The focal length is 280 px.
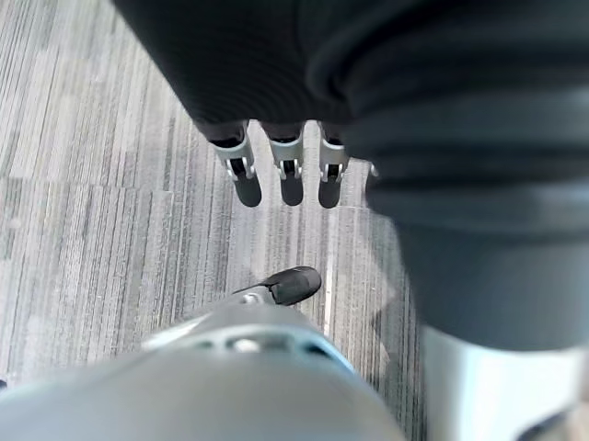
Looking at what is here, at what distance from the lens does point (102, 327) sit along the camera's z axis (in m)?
0.510

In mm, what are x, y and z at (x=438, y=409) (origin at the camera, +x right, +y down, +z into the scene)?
(38, 50, 77)

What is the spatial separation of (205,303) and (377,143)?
0.536m

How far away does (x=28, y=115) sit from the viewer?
0.536 metres

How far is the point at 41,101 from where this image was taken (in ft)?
1.776

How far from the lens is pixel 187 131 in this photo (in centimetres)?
56.2

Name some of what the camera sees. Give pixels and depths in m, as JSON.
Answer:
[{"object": "carpet", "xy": [93, 185], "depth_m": 0.534}]

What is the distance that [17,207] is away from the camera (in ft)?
1.697

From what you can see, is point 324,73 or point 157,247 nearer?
point 324,73

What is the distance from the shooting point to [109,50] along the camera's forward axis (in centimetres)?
56.5

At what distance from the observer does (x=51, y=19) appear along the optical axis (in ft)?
1.842

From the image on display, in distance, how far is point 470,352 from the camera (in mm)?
69

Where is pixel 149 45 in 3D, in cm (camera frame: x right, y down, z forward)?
(-3.5, -4.2, 6.4)

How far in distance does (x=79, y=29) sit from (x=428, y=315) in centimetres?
81.7

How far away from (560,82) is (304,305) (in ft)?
1.757

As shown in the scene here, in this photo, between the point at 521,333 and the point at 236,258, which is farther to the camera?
the point at 236,258

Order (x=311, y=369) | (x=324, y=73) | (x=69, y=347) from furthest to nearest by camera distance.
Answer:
1. (x=69, y=347)
2. (x=311, y=369)
3. (x=324, y=73)

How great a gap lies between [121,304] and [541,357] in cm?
60.7
